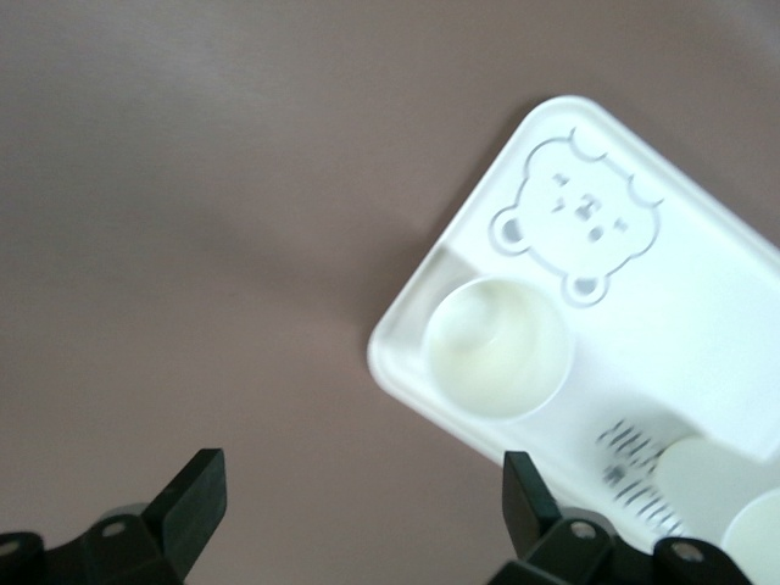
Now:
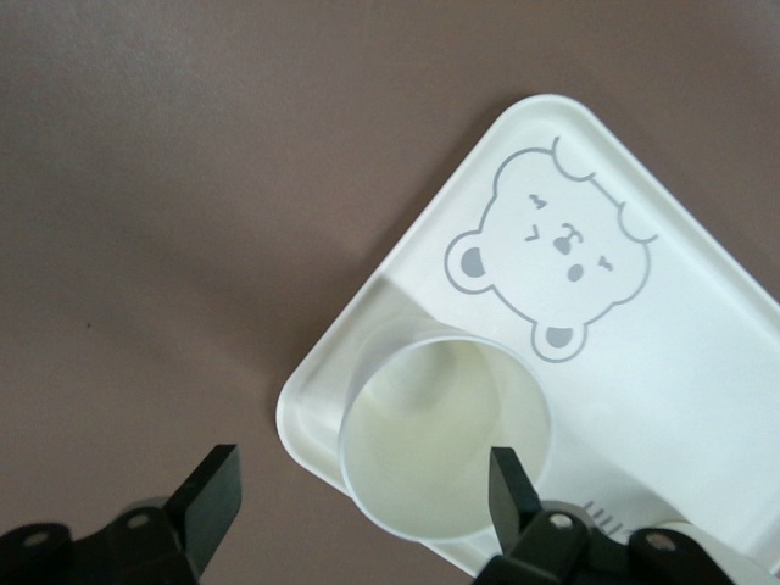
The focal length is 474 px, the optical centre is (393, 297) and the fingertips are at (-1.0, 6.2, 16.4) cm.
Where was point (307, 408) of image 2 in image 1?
[392, 349]
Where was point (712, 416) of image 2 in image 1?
[722, 346]
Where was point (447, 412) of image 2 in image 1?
[498, 347]
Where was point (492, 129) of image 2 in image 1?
[521, 127]
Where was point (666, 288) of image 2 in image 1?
[673, 242]
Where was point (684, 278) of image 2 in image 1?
[689, 233]
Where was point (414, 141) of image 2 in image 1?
[461, 141]
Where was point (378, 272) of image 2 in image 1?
[439, 243]
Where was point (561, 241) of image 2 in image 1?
[582, 210]
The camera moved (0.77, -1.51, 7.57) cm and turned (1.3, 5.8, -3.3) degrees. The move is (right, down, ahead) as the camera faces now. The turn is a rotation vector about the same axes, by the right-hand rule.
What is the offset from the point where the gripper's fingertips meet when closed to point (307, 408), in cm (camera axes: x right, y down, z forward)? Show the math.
Same point in image 1: (392, 349)
Lens distortion: small
With the camera's turn undone = (392, 349) rotated by (-1.3, -5.8, 3.3) degrees = (340, 359)
Shift in y = 359 - 408 = -49 px
Pixels from centre = 359 - 297 = 62 px
Depth = (focal length * move down - pixels from centre * move ahead) / shift = (474 * (-1.51) - 62 * 7.57) / (-49) = (-715.74 - 469.34) / (-49) = -1185.08 / (-49) = 24.2 cm
Right of the camera = (x - centre x) * depth / focal length = (307 - 393) * 24.2 / 474 = -4.4 cm
Down from the camera = (y - centre y) * depth / focal length = (408 - 297) * 24.2 / 474 = 5.7 cm
From the fingertips = (right, down, depth) - fingertips = (-4.4, 5.7, 24.2) - (-1.0, 6.2, 16.4) = (-3.4, -0.5, 7.8) cm
Is that point where the fingertips would close? no
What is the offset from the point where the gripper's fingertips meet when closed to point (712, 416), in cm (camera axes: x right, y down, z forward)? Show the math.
Same point in image 1: (722, 346)
Lens distortion: small
With the camera's turn undone = (722, 346) rotated by (-1.3, -5.8, 3.3) degrees = (653, 370)
Shift in x = 653 - 712 = -59 px
Pixels from centre = 653 - 393 = 260 px
Depth = (focal length * move right - pixels from centre * move ahead) / shift = (474 * 0.77 - 260 * 7.57) / (-59) = (364.98 - 1968.2) / (-59) = -1603.22 / (-59) = 27.2 cm
Right of the camera: about 18.5 cm
Down from the camera: about 6.9 cm
From the fingertips = (right, down, depth) - fingertips = (18.5, 6.9, 27.2) - (-1.0, 6.2, 16.4) = (19.5, 0.7, 10.8) cm
Is that point where the fingertips would close? no
